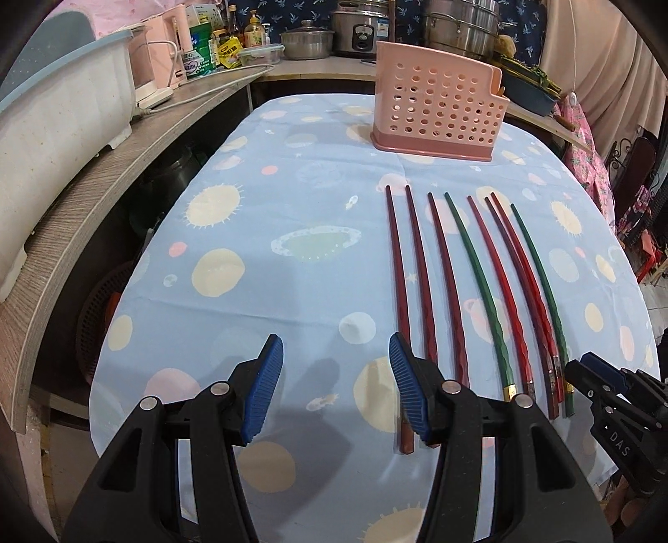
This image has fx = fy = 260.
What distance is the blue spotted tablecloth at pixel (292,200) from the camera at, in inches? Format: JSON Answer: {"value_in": 9.6}
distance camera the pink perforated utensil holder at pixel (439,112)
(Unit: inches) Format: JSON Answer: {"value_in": 10.2}
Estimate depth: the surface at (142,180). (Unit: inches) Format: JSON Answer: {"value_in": 16.1}
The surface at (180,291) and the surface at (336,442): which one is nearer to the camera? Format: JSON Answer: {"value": "surface at (336,442)"}
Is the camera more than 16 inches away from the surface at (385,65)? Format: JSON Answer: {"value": false}
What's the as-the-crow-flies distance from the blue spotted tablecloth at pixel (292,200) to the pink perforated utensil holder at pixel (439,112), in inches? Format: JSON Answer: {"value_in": 8.5}
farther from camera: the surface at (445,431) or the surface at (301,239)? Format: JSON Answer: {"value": "surface at (301,239)"}
